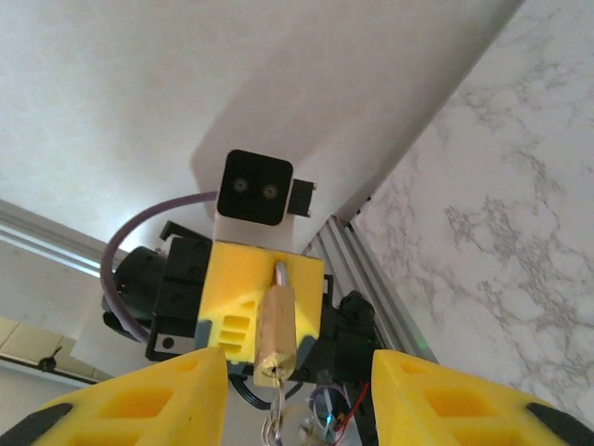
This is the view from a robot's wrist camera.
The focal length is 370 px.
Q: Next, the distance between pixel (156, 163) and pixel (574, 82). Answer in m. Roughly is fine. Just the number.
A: 0.57
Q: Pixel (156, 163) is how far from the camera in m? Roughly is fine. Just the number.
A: 0.61
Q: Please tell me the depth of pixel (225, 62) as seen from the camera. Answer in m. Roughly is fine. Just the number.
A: 0.54
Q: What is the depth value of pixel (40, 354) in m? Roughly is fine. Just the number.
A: 2.64
